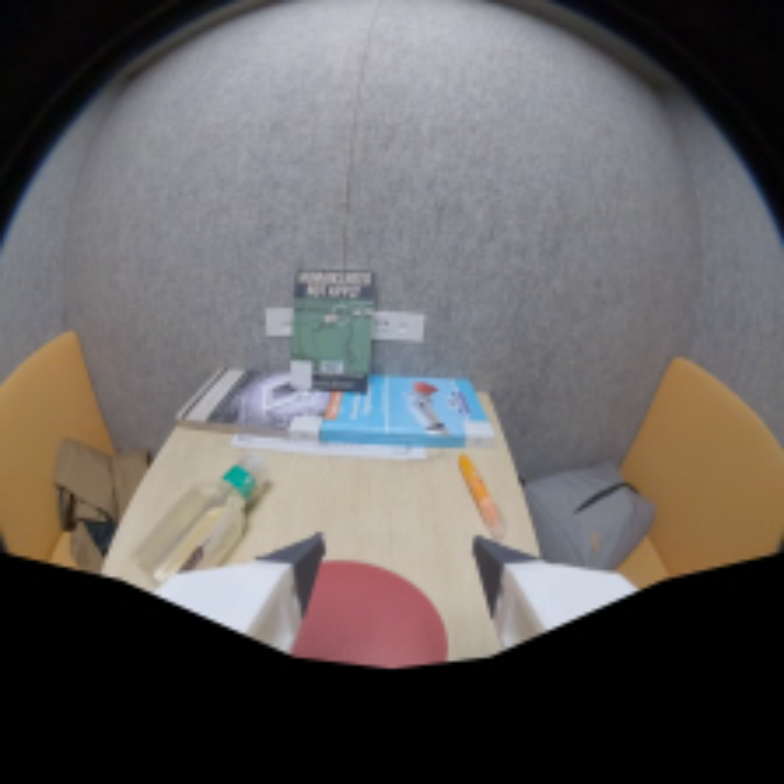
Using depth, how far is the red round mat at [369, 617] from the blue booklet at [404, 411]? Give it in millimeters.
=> 319
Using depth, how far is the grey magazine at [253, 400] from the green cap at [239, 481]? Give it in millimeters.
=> 222
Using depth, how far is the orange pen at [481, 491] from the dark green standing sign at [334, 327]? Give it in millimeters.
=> 345
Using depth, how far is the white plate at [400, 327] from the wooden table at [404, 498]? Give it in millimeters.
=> 312
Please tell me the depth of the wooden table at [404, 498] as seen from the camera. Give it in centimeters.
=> 35.1
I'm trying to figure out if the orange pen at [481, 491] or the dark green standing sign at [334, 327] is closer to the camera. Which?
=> orange pen
